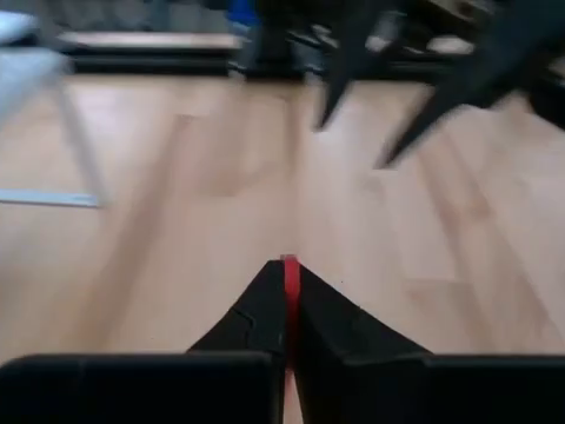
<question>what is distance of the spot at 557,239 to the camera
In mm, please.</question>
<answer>Around 335 mm.</answer>
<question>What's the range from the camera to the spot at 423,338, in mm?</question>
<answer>Depth: 259 mm.</answer>
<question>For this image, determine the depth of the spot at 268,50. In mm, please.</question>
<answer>Approximately 537 mm.</answer>
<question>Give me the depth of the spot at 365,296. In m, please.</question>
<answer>0.282 m from the camera.</answer>
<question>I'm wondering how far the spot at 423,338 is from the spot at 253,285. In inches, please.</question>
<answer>8.2 in or so.</answer>
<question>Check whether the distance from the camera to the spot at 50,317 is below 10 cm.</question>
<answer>No</answer>
